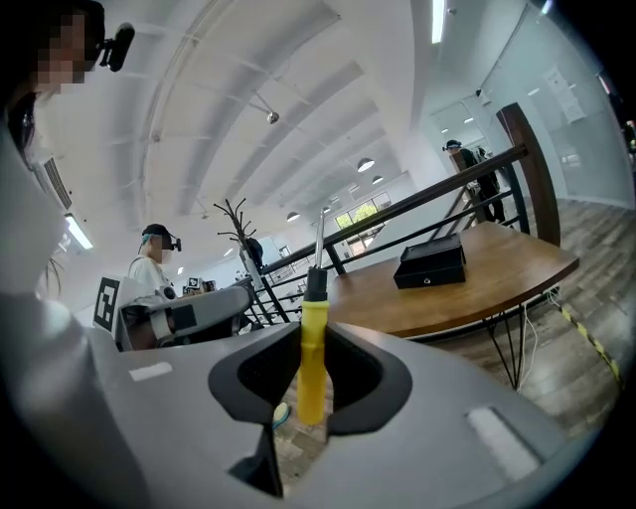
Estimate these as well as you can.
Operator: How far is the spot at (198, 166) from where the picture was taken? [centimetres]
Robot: 258.9cm
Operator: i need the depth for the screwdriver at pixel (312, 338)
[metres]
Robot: 0.101m
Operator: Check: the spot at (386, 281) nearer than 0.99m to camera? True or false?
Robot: true
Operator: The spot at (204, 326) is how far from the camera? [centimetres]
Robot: 11.0cm
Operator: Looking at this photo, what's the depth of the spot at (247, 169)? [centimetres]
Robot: 363.2cm
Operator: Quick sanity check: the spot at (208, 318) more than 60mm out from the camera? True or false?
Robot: true
